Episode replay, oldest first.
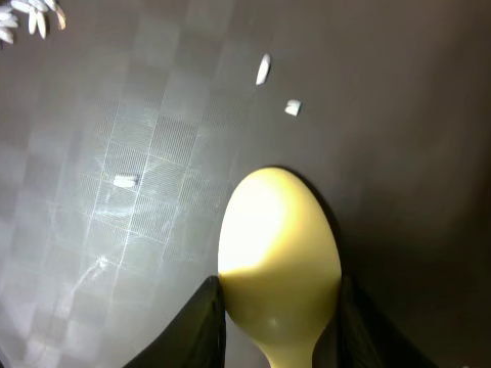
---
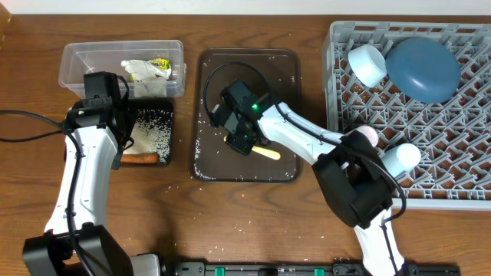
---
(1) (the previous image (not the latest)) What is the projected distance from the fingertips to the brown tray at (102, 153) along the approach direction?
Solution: 20 millimeters
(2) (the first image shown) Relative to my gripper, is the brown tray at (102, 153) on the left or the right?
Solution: left
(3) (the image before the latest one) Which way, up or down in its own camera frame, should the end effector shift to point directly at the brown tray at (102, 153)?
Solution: up
